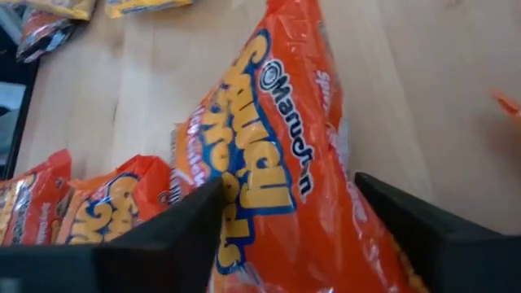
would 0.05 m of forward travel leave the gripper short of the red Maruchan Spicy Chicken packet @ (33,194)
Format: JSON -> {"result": true}
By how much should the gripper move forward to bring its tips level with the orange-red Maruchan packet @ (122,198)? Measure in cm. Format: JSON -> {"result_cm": 4.4}
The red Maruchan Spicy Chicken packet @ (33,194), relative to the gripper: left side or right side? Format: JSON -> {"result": "left"}
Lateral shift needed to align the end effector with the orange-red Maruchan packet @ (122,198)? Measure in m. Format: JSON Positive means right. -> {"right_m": -0.095}
